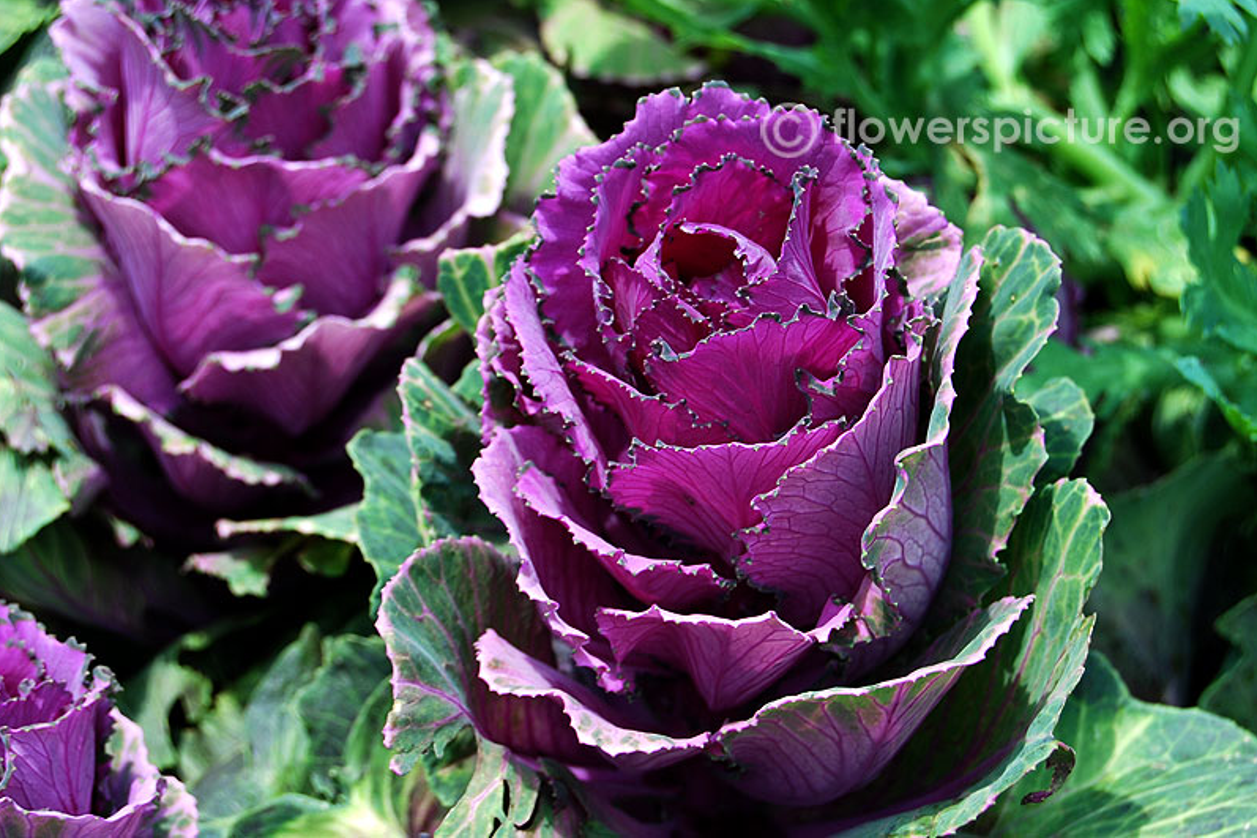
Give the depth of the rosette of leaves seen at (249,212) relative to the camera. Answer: 0.681 meters
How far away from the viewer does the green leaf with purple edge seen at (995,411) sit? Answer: 0.573 meters
